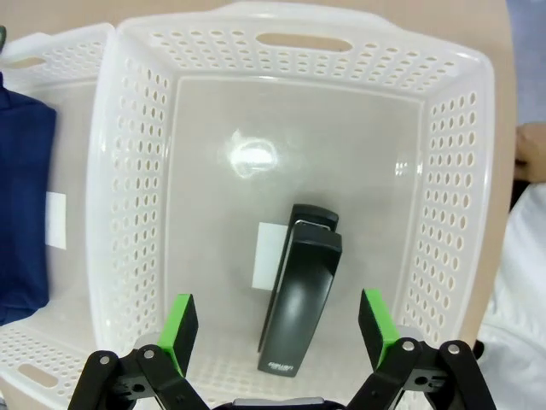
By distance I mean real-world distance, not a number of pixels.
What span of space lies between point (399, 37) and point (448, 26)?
0.117 meters

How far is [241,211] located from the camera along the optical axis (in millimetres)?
221

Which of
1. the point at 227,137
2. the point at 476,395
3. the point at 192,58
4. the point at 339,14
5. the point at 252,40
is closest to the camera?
the point at 476,395

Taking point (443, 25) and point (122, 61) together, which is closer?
point (122, 61)

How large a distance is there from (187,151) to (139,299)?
113 mm

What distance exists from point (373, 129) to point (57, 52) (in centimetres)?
23.3

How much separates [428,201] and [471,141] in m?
0.055

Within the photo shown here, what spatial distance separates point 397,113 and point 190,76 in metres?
0.154

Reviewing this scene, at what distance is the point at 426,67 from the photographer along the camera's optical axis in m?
0.152

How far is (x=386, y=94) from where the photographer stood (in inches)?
7.89

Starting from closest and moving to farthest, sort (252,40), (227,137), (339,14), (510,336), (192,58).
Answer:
(339,14) → (252,40) → (192,58) → (227,137) → (510,336)

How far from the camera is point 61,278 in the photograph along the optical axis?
240 mm

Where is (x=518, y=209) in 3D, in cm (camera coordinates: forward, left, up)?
(26.6, -27.0, 0.2)

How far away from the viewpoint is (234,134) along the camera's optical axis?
0.703 feet

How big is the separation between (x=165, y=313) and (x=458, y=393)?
22.5 cm

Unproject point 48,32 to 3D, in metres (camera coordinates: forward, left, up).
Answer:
(0.215, 0.230, 0.183)

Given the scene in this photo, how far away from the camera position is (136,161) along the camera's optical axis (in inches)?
7.20

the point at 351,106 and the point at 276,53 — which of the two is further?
the point at 351,106

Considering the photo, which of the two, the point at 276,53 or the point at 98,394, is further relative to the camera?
the point at 276,53

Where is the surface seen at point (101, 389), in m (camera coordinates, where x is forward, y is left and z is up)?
(0.073, 0.053, -0.055)

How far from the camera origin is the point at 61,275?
9.42 inches

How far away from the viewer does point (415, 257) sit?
0.202 m

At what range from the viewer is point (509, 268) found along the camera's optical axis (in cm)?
24.4
